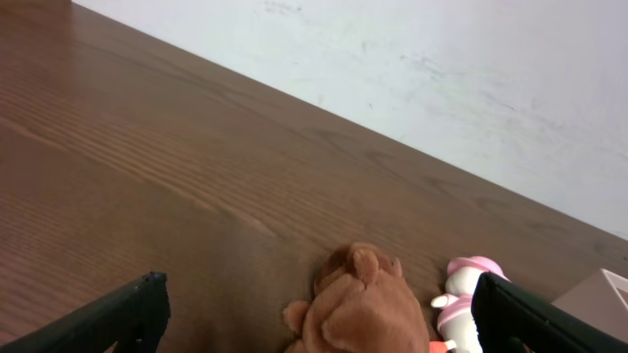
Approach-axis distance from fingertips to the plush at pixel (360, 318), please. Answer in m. 0.057
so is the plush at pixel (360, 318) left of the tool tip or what Nope
